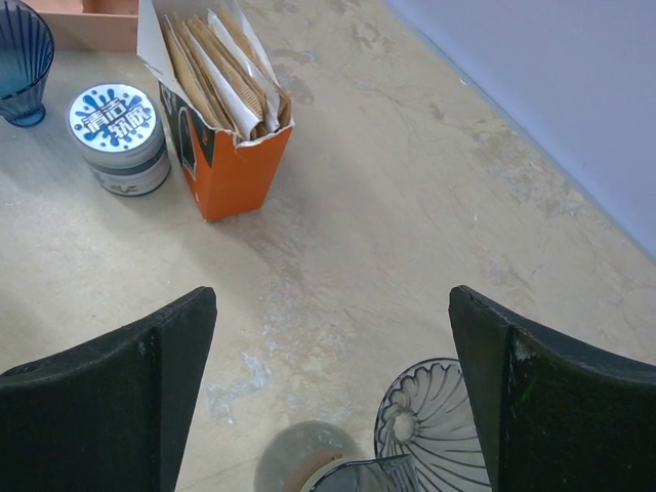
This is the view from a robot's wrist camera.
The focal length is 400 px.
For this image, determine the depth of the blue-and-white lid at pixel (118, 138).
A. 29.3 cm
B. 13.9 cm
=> A. 29.3 cm
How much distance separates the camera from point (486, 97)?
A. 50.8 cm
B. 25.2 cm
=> A. 50.8 cm
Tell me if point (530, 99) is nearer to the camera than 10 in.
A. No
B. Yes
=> A. No
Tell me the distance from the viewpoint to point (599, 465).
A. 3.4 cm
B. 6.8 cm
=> B. 6.8 cm
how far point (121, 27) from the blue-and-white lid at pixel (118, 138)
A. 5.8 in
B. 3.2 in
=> A. 5.8 in
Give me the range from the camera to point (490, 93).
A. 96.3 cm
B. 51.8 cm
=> B. 51.8 cm
